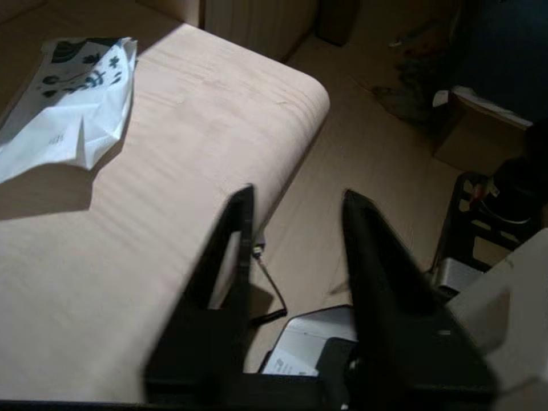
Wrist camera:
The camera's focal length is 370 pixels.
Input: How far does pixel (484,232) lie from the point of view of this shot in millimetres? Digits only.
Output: 603
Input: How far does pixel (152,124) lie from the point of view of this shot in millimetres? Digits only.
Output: 352
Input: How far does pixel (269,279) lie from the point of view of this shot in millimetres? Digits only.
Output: 1133
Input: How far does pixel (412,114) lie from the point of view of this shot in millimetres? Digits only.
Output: 1687
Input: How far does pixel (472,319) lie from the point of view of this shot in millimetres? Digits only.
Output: 386
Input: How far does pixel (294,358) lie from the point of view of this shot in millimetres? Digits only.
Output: 756
